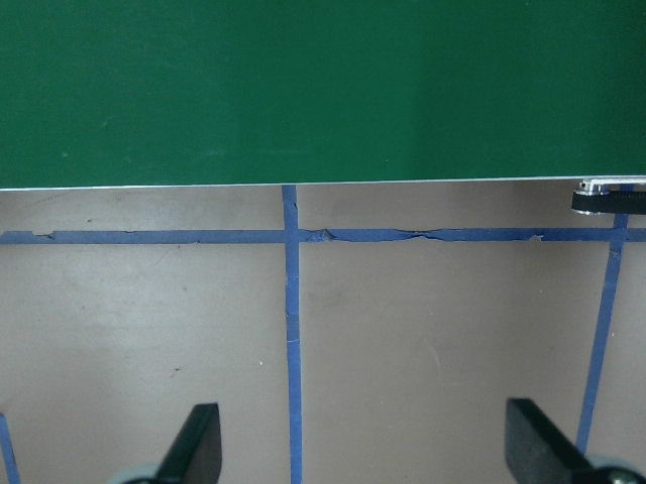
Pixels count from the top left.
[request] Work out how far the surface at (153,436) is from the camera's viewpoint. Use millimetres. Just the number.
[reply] 391
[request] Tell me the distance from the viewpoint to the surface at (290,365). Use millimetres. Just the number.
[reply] 372
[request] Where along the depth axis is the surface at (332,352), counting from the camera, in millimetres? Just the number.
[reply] 368
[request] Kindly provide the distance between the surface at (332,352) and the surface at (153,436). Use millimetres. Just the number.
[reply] 168
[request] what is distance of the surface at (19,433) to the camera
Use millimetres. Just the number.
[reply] 392
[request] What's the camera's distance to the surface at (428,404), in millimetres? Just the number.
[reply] 380
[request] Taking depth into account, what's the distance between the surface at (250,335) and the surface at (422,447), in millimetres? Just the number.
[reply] 172
